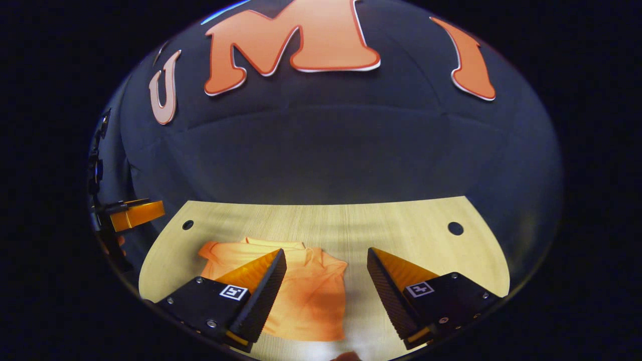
1. I want to know how far the surface at 248,102 is from the camera. Measure in mm.
252 millimetres
2. From where this photo was taken, how far away is the orange shirt at pixel 306,296 in mm?
212 millimetres
3. What is the distance between the camera and the light wood table at pixel 401,225 in mm?
347 millimetres
4. Tell me the distance from the viewpoint to the surface at 200,135. Measure in mm.
311 millimetres
5. What's the difference between how far the surface at 379,265 is and how far the surface at 266,283 is from the camera in mm?
20 millimetres
